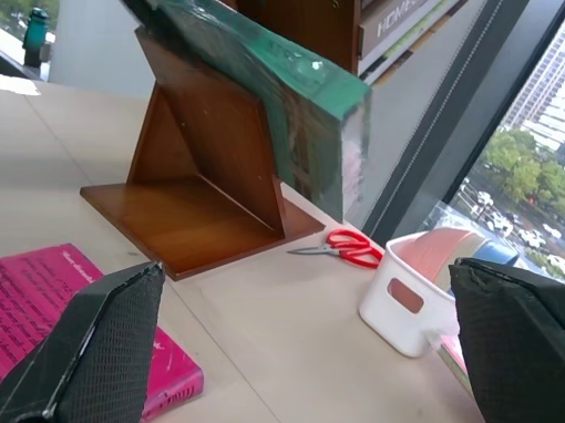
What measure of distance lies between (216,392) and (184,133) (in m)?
0.322

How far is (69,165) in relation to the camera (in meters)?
0.512

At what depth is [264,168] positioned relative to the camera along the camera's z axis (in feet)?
1.478

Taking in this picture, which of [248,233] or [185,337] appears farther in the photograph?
[248,233]

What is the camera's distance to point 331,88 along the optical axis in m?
0.294

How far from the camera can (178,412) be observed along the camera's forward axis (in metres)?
0.284

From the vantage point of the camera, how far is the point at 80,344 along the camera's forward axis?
6.4cm

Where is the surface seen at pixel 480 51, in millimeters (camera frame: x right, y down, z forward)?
(402, -326, 909)

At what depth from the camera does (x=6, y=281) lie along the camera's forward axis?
0.283 meters

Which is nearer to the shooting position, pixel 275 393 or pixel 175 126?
pixel 275 393

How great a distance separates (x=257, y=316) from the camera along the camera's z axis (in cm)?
41.4

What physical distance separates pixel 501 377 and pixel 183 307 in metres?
0.331

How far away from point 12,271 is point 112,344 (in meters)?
0.271

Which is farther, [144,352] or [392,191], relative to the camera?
[392,191]

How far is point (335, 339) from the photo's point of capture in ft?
1.430

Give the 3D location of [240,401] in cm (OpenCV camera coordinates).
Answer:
(-3.1, 14.1, 31.5)

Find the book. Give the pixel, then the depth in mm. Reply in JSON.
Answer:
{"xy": [250, 68], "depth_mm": 329}

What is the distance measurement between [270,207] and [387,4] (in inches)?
9.53
